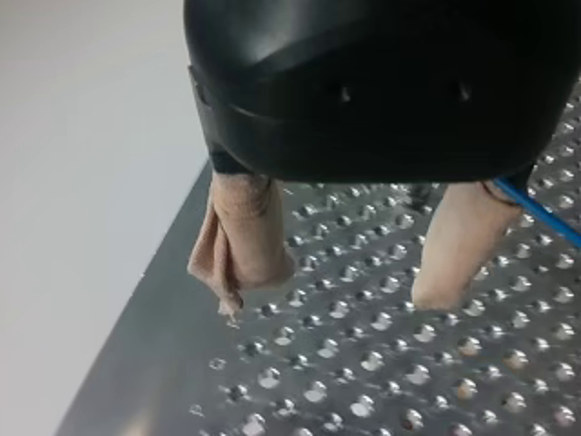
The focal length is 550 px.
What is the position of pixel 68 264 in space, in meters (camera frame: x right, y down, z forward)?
(-0.105, 0.022, 0.269)

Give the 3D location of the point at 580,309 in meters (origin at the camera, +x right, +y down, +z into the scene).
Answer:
(0.137, 0.043, 0.252)

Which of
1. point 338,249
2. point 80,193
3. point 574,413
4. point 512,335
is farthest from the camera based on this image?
point 80,193

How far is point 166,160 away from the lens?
31.1 centimetres

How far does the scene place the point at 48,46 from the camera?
0.373 m

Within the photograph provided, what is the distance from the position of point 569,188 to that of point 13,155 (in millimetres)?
305

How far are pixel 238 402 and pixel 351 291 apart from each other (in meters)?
0.072

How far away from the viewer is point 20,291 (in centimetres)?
26.0

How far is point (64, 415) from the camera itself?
224 millimetres

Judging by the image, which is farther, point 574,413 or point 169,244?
point 169,244

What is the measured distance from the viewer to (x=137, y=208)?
290mm

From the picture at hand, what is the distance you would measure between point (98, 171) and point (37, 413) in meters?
0.130

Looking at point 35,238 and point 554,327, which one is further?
point 35,238

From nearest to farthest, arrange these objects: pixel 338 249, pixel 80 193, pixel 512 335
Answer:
1. pixel 512 335
2. pixel 338 249
3. pixel 80 193

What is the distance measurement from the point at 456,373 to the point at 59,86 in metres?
0.281

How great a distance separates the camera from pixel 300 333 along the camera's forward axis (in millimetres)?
245

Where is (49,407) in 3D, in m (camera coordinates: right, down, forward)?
(-0.096, 0.076, 0.226)

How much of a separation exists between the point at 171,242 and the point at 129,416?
0.280 ft

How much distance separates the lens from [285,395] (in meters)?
0.228

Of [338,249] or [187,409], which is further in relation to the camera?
[338,249]

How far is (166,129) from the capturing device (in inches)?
12.82

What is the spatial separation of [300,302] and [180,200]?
0.086 m

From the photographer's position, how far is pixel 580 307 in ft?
0.830
